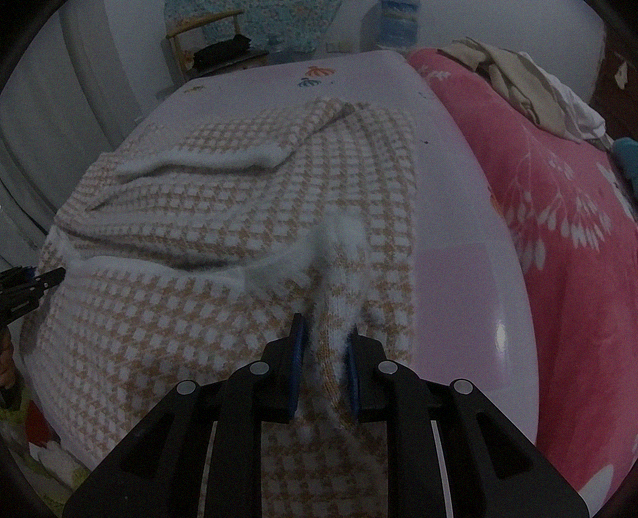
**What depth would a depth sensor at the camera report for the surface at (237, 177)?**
Approximately 173 millimetres

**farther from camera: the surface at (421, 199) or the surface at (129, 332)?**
The surface at (421, 199)

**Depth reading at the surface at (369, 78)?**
Approximately 320 millimetres

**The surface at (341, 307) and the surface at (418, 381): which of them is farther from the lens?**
The surface at (341, 307)

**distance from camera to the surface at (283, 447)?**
Approximately 89 millimetres

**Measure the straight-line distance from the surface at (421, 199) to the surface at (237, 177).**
Approximately 139 millimetres

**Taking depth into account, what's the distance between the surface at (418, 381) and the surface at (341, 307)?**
Approximately 42 millimetres

